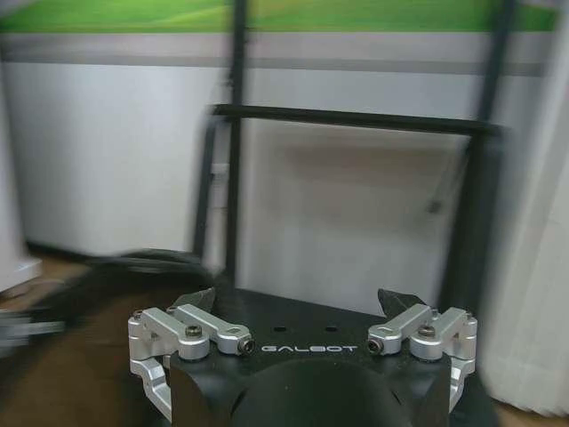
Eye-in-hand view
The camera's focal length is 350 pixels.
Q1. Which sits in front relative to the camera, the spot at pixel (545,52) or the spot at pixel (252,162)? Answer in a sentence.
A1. The spot at pixel (545,52) is closer to the camera.

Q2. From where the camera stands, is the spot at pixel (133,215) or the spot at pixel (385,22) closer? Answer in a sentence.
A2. The spot at pixel (385,22) is in front.

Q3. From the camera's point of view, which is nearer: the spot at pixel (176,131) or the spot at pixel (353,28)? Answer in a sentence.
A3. That's the spot at pixel (353,28).

